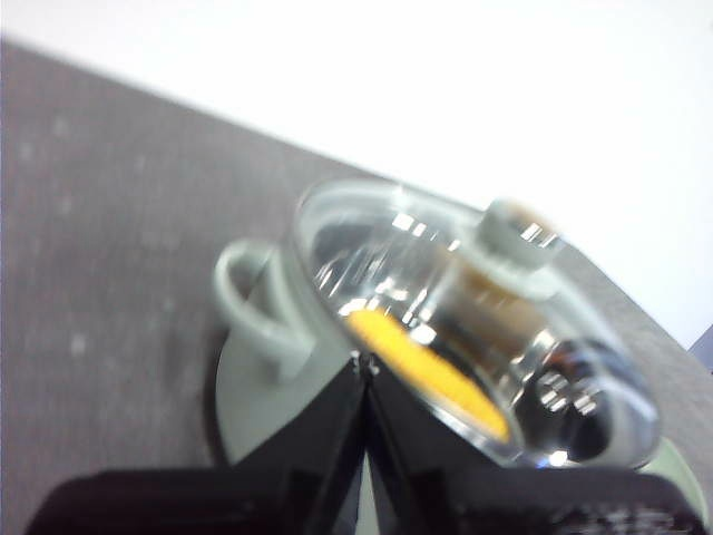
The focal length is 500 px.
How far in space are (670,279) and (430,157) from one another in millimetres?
828

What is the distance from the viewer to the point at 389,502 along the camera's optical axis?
0.300 ft

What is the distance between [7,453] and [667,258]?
4.527 feet

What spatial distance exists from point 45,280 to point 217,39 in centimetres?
45.7

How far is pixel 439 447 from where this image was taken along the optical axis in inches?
3.30

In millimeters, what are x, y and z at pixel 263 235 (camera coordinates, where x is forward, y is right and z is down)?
(533, -107, -34)

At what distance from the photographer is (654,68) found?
898 mm

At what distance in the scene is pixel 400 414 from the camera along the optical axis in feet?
0.315

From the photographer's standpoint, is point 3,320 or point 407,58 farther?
point 407,58

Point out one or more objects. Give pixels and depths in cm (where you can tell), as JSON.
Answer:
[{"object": "steamer", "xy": [262, 323], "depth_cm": 22.4}, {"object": "lid", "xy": [479, 323]}, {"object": "yellow corn", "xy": [429, 373], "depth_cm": 30.9}]

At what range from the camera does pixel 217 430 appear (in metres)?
0.312

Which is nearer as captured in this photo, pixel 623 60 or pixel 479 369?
pixel 479 369

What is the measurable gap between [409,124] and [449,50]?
0.126m

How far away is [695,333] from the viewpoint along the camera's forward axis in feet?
5.012

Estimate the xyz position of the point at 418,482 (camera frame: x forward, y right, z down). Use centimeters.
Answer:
(6.8, 0.7, 2.9)

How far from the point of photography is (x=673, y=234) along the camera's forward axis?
1211 millimetres

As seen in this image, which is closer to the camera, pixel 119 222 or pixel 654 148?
pixel 119 222

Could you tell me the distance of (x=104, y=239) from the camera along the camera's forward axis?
1.355 feet
